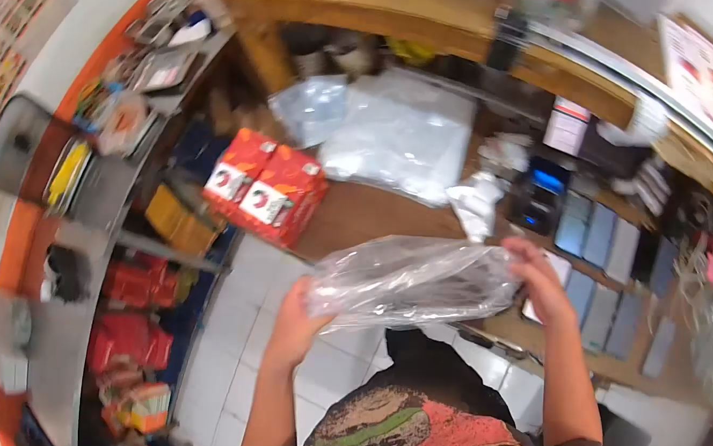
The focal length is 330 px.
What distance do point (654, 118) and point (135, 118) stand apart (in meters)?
1.245

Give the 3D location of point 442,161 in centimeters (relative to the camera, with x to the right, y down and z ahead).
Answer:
(19.7, -14.4, 74.3)

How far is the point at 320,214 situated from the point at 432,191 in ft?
0.868

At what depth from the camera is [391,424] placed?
11.51 inches

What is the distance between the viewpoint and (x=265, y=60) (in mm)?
750

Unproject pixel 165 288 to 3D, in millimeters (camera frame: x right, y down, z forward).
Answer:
(-975, 300, 1452)

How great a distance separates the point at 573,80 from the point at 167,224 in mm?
1594

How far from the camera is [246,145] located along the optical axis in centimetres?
70.5

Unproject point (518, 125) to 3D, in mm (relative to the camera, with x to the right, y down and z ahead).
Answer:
(397, -255, 738)

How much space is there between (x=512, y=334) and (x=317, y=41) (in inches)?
33.40

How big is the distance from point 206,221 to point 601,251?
152.4 centimetres

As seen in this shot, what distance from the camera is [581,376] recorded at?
351 mm

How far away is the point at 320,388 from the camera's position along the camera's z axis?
47.99 inches

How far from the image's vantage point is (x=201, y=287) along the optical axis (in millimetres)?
1548

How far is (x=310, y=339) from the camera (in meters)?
0.433

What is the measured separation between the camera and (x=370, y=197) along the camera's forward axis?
763 millimetres

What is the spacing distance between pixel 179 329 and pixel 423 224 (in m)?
1.454

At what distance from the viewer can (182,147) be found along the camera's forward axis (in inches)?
58.74
